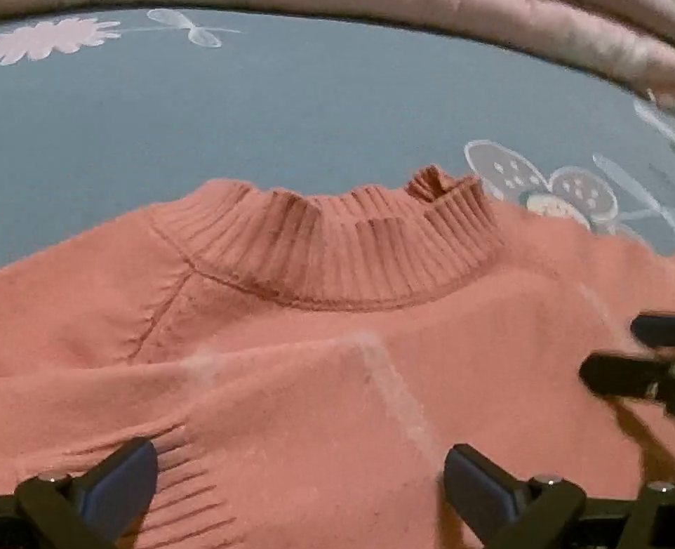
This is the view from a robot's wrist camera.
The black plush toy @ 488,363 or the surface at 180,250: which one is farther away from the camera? Can't see any black plush toy
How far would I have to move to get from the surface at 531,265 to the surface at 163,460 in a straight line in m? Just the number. 0.204
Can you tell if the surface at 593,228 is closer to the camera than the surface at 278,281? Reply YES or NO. NO
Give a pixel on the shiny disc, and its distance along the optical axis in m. Shiny disc not found
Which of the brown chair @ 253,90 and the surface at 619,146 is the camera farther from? Brown chair not found
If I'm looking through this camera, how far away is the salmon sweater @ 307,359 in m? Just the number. 0.164
